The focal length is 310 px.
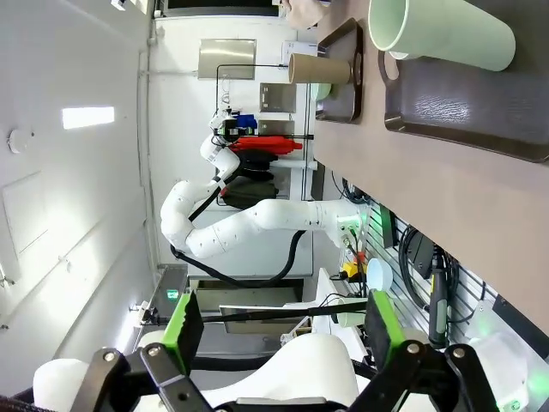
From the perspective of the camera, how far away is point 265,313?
0.74 metres

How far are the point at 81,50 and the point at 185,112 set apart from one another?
82.04 inches

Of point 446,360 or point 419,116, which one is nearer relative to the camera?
point 446,360

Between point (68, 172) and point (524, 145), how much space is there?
2.73 m

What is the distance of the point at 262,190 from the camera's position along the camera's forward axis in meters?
4.25

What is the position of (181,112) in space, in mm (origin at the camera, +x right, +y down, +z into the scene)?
(-1355, -1410, 4043)

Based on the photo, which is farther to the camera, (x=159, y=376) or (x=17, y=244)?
(x=17, y=244)

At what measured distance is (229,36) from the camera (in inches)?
146.53

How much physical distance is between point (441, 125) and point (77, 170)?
2.74 metres

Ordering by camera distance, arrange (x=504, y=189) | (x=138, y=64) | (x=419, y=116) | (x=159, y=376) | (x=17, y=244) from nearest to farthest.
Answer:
(x=159, y=376), (x=504, y=189), (x=419, y=116), (x=17, y=244), (x=138, y=64)

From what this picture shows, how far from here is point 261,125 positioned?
4236 mm

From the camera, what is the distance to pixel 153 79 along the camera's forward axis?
12.514 feet

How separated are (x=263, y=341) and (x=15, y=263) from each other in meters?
3.26

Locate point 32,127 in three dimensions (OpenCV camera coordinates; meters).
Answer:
(-1.649, -0.573, 1.558)

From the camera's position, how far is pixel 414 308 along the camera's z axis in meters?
0.73

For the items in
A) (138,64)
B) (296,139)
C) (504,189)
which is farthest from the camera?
(296,139)

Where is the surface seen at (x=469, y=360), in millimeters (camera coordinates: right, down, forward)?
(68, 52, 87)

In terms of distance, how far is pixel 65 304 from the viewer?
6.663 ft

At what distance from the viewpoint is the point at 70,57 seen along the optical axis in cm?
186.5

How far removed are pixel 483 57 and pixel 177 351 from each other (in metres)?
0.37

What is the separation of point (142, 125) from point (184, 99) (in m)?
0.68

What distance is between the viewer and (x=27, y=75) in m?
1.39

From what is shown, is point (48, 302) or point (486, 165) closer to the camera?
point (486, 165)
